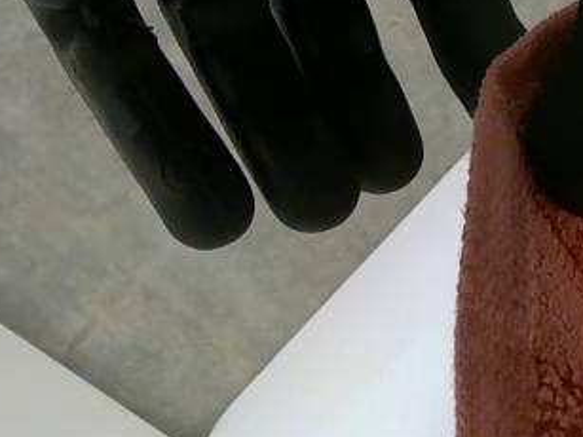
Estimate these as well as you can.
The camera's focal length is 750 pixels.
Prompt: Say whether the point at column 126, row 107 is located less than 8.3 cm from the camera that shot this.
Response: no

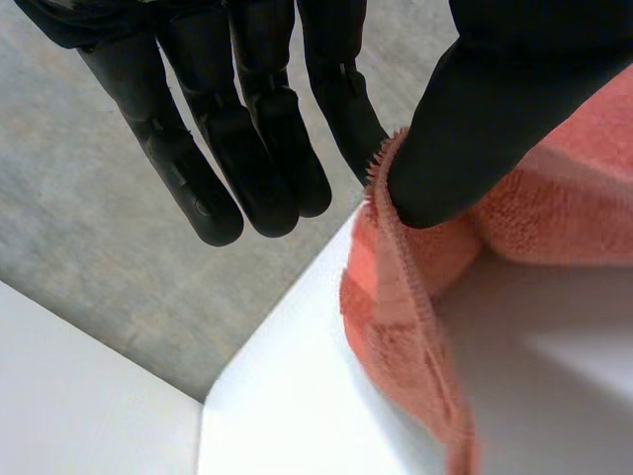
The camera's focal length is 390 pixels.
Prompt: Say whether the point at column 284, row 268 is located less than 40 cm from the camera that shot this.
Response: no

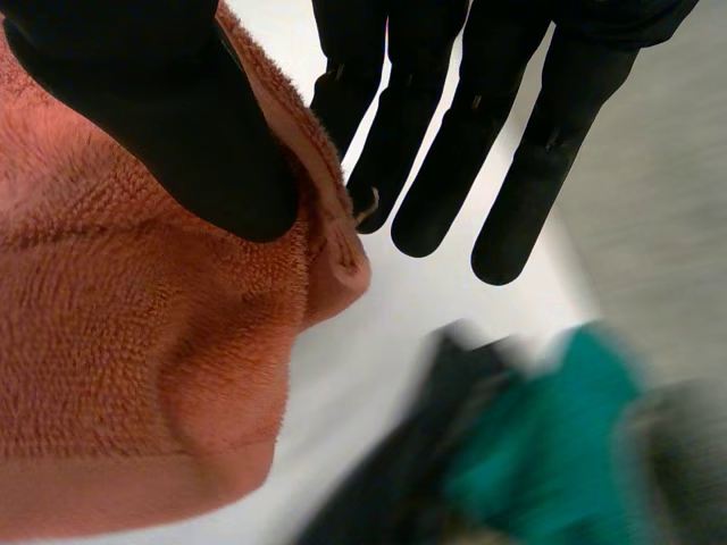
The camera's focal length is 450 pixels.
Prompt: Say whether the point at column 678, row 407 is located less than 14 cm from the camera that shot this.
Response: no

